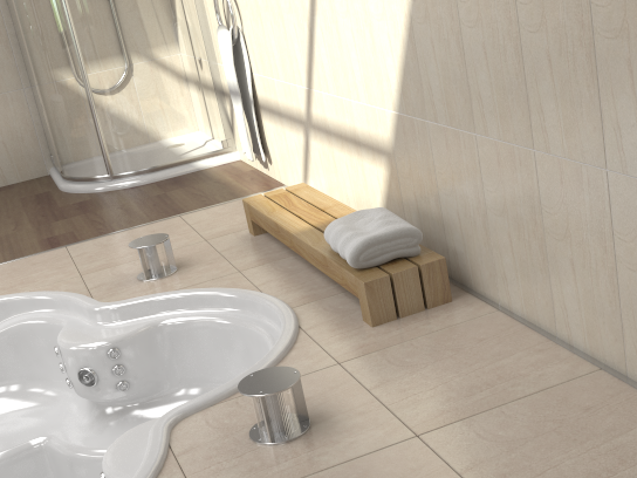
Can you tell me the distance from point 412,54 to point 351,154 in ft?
2.61

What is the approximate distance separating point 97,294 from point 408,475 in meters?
1.89

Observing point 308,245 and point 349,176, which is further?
point 349,176

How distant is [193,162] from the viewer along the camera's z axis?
213 inches

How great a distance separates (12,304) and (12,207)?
5.42 feet

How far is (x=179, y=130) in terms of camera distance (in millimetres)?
5364

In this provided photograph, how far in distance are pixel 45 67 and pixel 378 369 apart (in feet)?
10.7

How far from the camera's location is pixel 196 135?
17.7 ft

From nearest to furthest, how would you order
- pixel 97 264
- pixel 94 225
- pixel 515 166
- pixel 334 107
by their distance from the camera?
pixel 515 166, pixel 334 107, pixel 97 264, pixel 94 225

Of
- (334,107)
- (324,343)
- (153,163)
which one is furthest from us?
(153,163)

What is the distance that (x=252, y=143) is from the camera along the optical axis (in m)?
5.07

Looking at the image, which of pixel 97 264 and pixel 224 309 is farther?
pixel 97 264

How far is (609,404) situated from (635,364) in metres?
0.12

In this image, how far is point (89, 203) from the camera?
517cm

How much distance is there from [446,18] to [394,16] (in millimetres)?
352

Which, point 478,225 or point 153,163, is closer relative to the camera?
point 478,225

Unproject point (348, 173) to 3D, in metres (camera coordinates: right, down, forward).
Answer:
(0.11, -0.24, 3.88)

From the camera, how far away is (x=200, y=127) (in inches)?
212

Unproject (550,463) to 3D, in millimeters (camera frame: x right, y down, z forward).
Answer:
(476, 459, 2091)

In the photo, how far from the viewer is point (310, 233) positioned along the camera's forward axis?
347 cm

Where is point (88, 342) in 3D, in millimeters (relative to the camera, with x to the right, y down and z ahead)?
(-755, 342, 3436)

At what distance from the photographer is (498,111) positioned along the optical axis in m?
2.63

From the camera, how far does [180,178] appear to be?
5.31 metres
